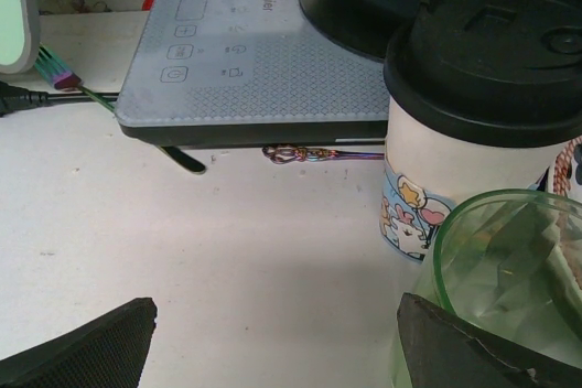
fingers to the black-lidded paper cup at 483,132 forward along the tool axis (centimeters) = 5.3
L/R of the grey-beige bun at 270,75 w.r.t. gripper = not in view
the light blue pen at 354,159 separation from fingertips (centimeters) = not in the image
